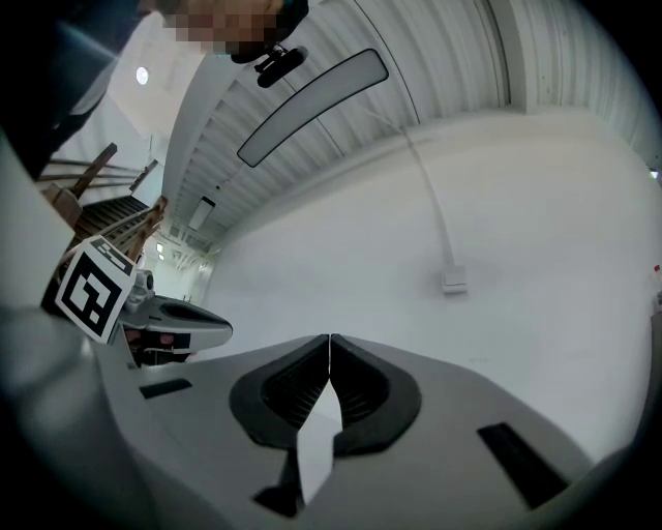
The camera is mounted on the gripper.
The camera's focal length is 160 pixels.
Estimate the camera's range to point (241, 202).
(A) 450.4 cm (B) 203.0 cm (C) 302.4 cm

B

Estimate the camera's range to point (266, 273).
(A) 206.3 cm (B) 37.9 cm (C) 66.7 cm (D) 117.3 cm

D

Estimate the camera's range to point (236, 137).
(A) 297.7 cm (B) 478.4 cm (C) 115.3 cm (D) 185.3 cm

C

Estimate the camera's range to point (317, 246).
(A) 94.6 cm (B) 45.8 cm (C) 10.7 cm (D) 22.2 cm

A

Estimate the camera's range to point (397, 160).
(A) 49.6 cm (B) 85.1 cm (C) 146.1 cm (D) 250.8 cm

B

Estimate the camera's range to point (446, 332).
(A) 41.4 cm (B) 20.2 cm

A

